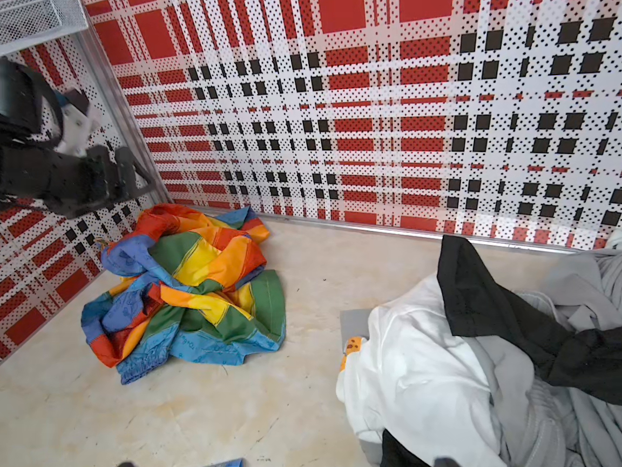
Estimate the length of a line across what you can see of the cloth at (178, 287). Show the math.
Real size ~ 31.4 cm
Opposite edges: (88, 303), (274, 271)
Size in the image = sqrt((274 - 88)**2 + (303 - 271)**2) = 189 px
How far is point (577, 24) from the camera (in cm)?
42.3
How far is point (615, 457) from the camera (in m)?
0.293
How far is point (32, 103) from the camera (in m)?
0.393
